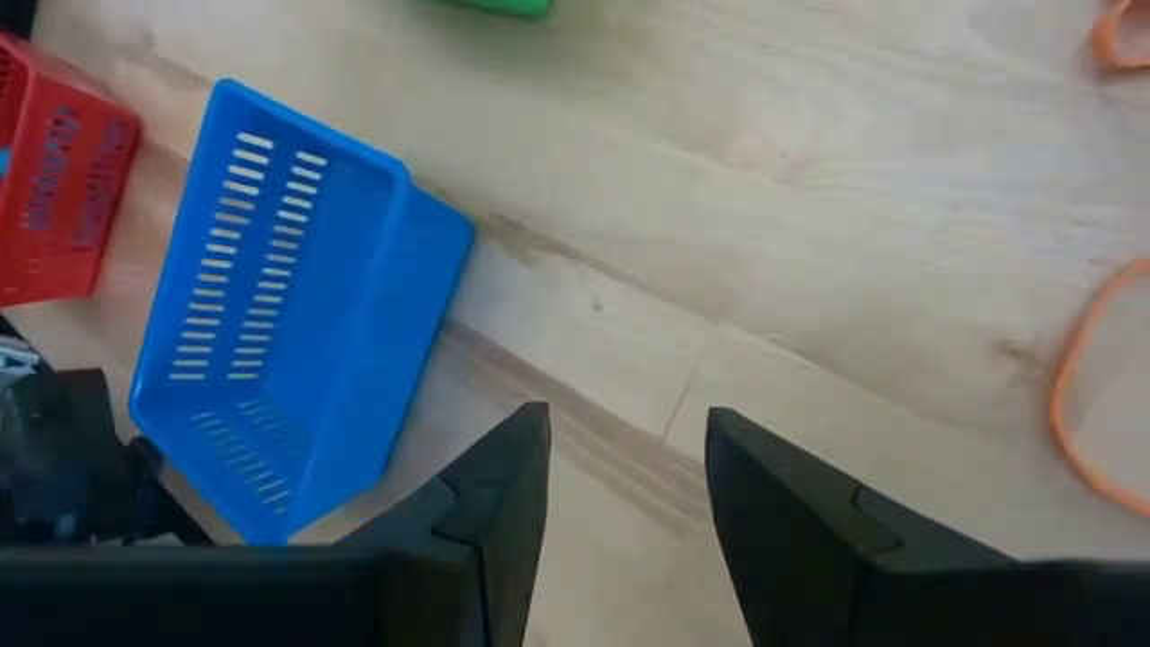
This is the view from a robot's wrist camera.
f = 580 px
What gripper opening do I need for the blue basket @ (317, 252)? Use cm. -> about 11.5 cm
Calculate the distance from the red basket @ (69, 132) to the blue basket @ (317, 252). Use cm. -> about 17.9 cm
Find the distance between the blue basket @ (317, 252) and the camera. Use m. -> about 0.275 m
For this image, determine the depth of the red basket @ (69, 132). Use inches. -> about 12.5 in
